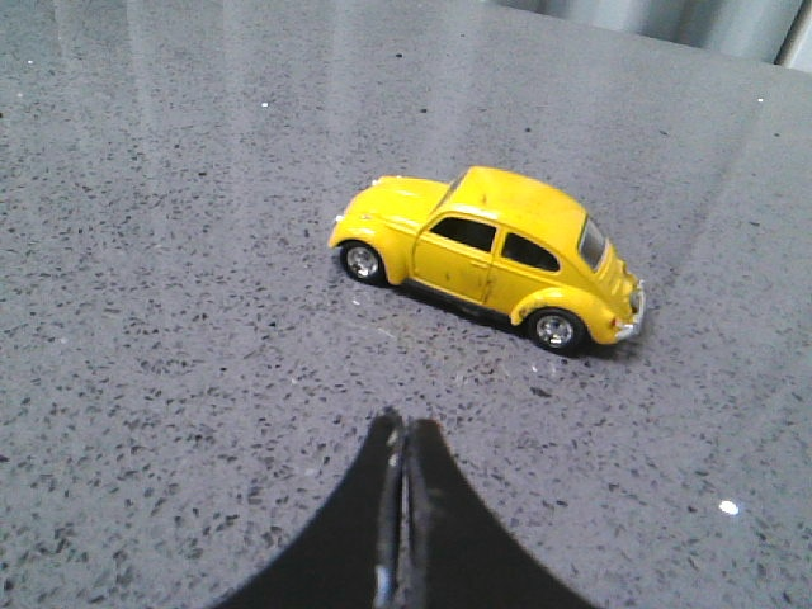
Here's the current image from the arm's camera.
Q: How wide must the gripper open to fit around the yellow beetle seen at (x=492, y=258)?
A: Around 0.048m, I'd say.
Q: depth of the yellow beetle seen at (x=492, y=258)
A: The depth is 0.198m.
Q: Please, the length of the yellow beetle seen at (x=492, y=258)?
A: My estimate is 0.106m.
